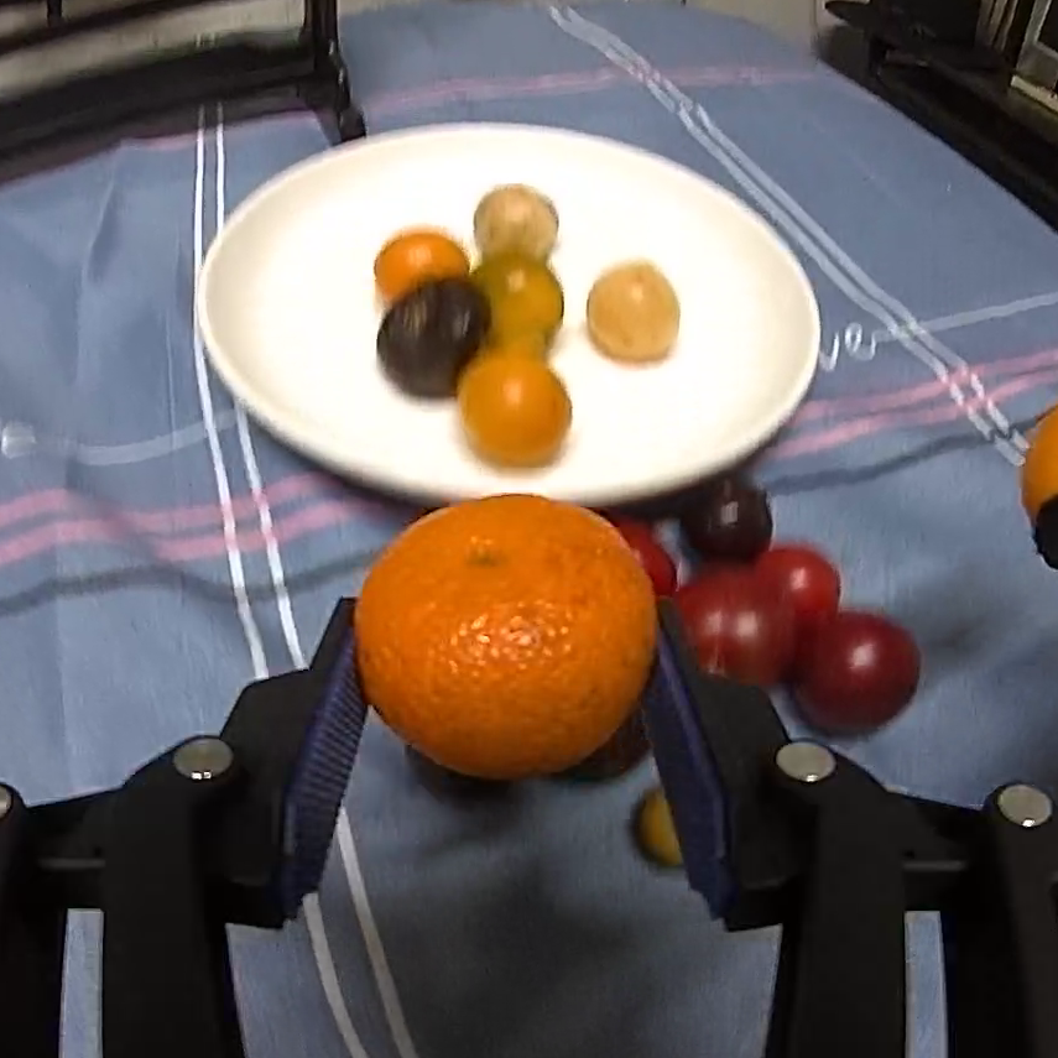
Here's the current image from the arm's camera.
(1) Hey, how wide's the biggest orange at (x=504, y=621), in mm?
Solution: 42
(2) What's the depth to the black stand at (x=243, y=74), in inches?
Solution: 17.0
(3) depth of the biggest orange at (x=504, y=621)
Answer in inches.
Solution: 3.7
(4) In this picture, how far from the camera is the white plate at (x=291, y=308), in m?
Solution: 0.312
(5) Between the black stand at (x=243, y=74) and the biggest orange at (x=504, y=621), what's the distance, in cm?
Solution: 45.0
